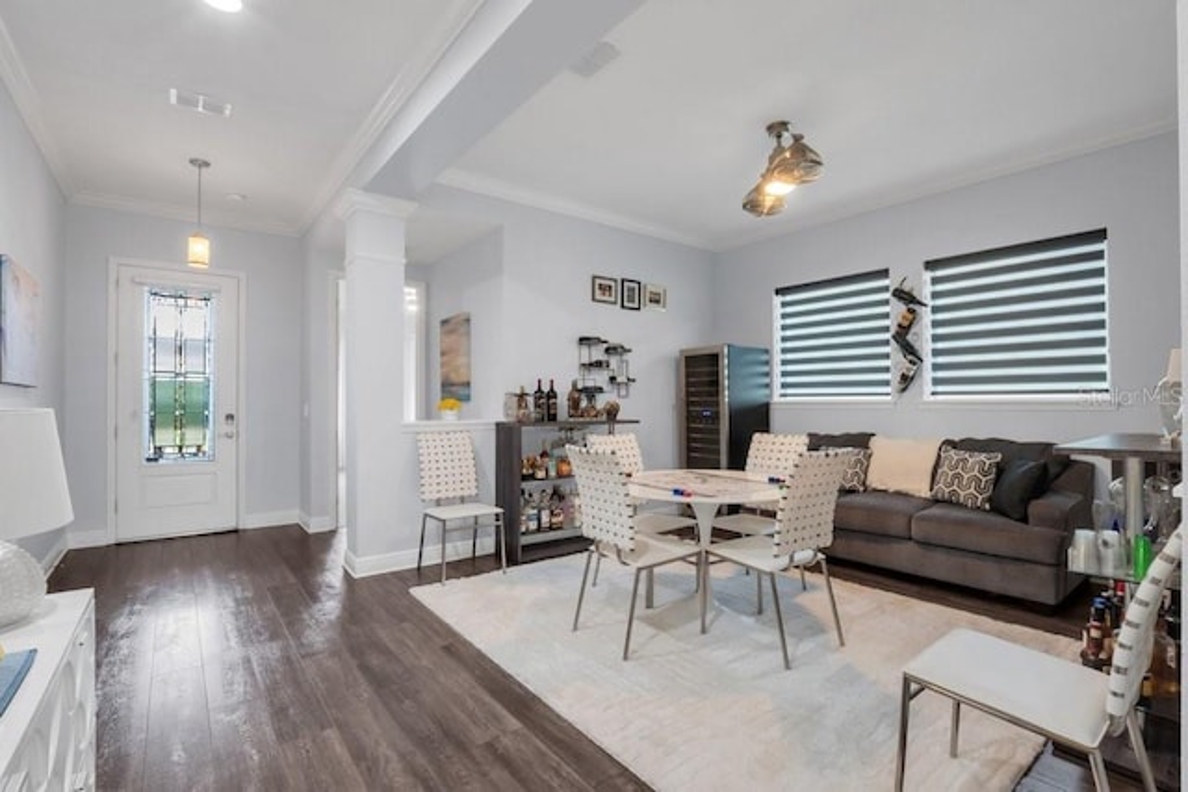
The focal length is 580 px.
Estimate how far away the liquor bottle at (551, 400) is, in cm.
452.7
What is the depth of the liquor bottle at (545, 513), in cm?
441.0
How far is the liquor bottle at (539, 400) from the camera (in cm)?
450.4
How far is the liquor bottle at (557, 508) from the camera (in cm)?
448.8
